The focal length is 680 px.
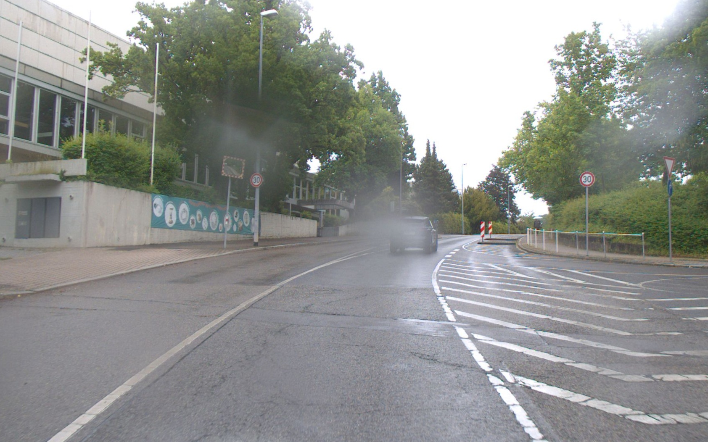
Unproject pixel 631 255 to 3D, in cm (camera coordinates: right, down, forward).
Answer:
(1068, 125, 2607)

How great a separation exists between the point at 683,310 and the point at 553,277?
21.2 feet

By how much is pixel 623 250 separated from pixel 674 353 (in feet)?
77.1

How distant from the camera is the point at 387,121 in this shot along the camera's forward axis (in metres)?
61.2

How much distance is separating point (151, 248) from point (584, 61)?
3461 cm

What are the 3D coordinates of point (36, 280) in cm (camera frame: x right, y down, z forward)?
(-677, 121, 1460)

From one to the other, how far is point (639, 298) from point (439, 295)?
3.68 m

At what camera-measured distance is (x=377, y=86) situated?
69763mm

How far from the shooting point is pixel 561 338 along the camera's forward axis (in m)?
8.20

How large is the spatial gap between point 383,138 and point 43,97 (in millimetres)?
30691

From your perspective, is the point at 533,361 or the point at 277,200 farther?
the point at 277,200

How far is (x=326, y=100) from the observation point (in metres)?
37.1

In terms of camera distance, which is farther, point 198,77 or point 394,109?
point 394,109

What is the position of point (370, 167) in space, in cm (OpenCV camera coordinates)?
(146, -457, 6081)

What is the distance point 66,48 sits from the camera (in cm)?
4484

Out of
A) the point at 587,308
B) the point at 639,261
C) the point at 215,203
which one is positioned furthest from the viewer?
the point at 215,203

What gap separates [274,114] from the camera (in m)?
33.4

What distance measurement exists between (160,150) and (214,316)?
22.8 metres

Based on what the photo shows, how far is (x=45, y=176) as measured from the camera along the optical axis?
25897 mm

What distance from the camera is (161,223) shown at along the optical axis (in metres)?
30.6

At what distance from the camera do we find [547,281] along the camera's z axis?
16036 millimetres

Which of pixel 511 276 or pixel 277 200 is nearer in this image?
pixel 511 276

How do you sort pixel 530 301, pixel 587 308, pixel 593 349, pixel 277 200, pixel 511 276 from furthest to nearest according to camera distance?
pixel 277 200
pixel 511 276
pixel 530 301
pixel 587 308
pixel 593 349
